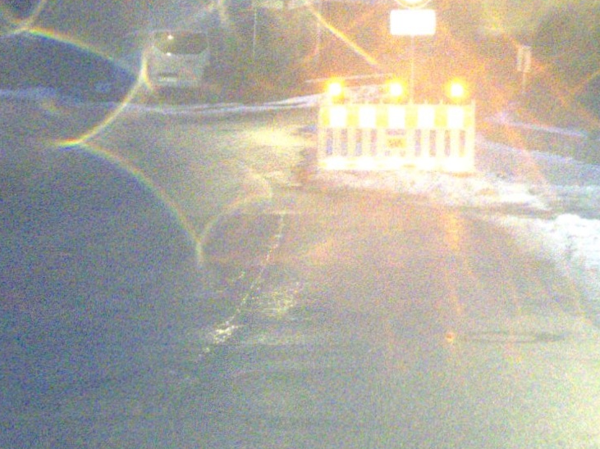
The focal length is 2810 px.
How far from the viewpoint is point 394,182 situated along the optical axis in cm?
3823

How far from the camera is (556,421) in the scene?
521 inches

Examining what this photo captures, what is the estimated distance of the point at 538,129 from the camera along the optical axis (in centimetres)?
3834

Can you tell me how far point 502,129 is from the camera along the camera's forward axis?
38.2 metres

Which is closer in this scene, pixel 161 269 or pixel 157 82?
pixel 161 269

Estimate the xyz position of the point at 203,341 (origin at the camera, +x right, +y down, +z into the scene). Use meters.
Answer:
(-0.57, 0.69, 16.88)

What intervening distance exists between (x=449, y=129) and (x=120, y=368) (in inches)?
889

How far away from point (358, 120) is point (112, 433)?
83.9ft

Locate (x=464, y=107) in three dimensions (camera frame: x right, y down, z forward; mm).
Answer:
(2226, -1581, 38156)

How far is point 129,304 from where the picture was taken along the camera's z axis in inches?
796

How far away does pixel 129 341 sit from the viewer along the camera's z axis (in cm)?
1704

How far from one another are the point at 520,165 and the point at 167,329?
20.9 metres

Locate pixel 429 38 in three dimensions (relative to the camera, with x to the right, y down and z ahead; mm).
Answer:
(1779, -2531, 38533)

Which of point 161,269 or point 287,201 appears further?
point 287,201

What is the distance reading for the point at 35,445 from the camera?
12.3 meters

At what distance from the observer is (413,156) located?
3824 cm

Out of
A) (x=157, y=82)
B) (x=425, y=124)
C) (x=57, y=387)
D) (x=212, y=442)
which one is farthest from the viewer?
(x=157, y=82)

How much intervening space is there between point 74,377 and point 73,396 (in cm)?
97

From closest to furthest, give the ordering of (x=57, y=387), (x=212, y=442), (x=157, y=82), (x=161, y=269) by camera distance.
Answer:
(x=212, y=442), (x=57, y=387), (x=161, y=269), (x=157, y=82)

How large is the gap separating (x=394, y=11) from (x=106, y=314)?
64.5ft

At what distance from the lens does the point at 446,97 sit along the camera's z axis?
3830 cm

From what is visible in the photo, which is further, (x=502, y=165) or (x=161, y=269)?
(x=502, y=165)

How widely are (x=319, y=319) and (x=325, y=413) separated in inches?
975
